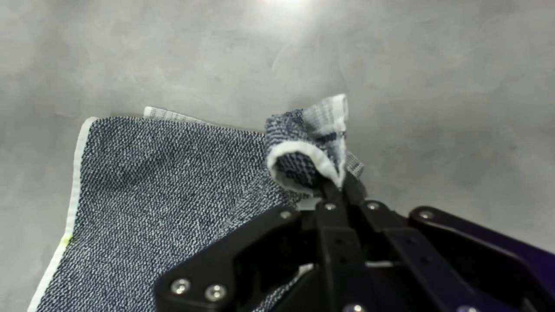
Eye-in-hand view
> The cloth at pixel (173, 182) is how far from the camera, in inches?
About 11.9 in
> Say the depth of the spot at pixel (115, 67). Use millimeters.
About 351 mm
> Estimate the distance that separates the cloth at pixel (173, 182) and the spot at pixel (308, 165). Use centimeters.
About 18.1 cm
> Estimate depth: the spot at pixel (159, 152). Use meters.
About 0.301 m
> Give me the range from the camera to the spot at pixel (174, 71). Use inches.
About 13.3 in
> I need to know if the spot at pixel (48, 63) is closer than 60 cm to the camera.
Yes
